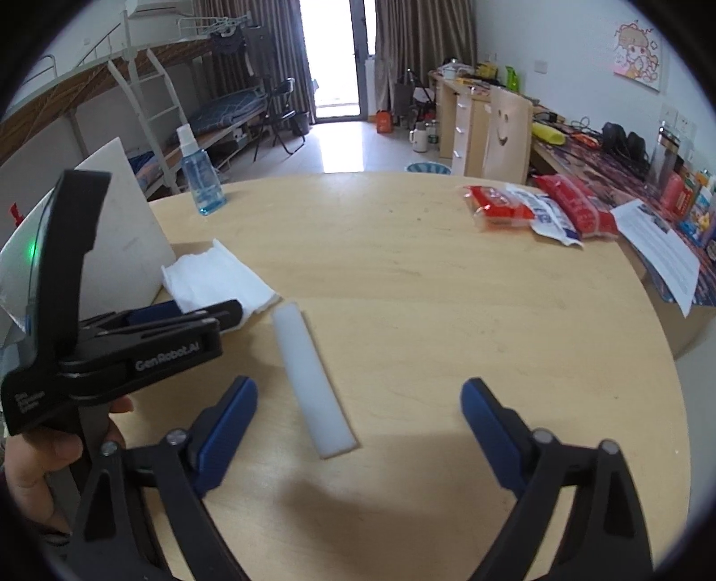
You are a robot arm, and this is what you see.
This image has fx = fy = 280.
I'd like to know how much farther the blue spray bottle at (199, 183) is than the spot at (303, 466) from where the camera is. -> The blue spray bottle at (199, 183) is 14.4 cm farther back.
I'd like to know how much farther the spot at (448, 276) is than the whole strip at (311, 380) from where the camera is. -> The spot at (448, 276) is 5.5 cm farther back.
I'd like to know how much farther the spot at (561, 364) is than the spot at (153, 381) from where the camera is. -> The spot at (561, 364) is 6.5 cm farther back.
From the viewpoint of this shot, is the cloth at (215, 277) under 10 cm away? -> no
